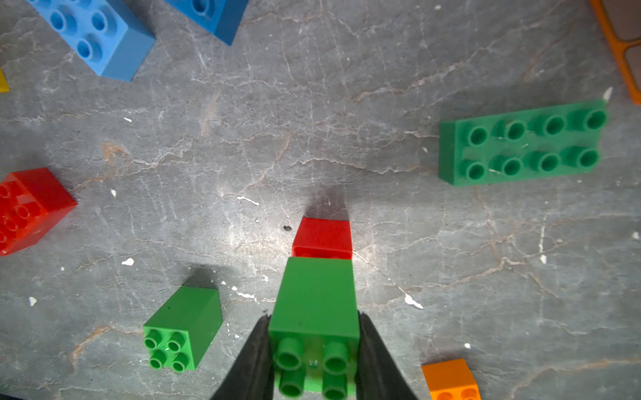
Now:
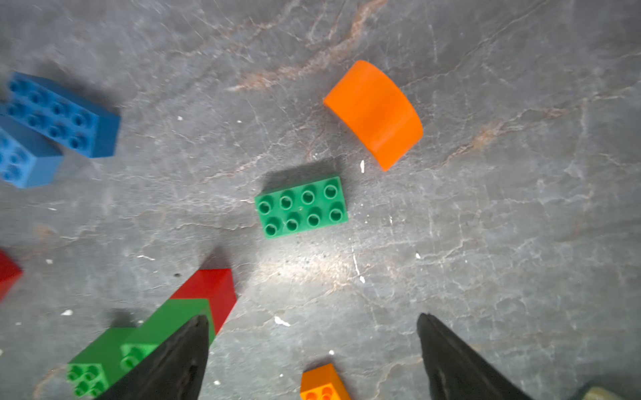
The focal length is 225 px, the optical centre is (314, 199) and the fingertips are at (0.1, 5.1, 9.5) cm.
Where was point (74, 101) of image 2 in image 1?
out of view
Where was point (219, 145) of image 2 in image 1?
[396, 44]
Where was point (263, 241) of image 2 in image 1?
[420, 194]
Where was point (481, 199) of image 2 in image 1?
out of view
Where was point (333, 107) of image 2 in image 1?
out of view
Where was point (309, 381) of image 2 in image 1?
[436, 377]
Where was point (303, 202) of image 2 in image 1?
[545, 132]
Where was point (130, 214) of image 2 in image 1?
[238, 137]
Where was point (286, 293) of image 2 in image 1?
[432, 266]
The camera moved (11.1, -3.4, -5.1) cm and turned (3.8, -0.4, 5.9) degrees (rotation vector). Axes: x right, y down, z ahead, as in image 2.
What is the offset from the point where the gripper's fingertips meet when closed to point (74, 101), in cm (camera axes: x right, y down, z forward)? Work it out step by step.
Same point in image 1: out of view, so can't triangulate
Depth ≈ 15.9 cm
Right of the camera ≈ -17.0 cm
Down from the camera ≈ -6.5 cm
From the fingertips = (right, down, depth) − fingertips = (-17.0, -6.5, 15.9) − (0.1, 5.1, 9.5) = (-17.1, -11.6, 6.4) cm
Between the fingers? no
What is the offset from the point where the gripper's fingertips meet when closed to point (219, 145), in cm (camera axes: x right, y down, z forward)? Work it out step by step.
Same point in image 1: (396, 44)
Lens distortion: small
With the camera's turn undone = (396, 44) rotated by (-3.8, 0.4, -5.9) degrees = (379, 58)
Parallax in x = 379 − 219 = 160 px
Pixels from centre = 379 − 314 = 65 px
Depth = (focal length × move right − pixels from centre × move ahead) ÷ parallax = (225 × 11.1 − 65 × (-5.1)) ÷ 160 = (2497.5 − (-331.5)) ÷ 160 = 2829 ÷ 160 = 17.7 cm
Right of the camera ≈ -7.4 cm
Down from the camera ≈ -4.0 cm
From the fingertips = (right, down, depth) − fingertips = (-7.4, -4.0, 17.7) − (0.1, 5.1, 9.5) = (-7.5, -9.1, 8.2) cm
Between the fingers? no
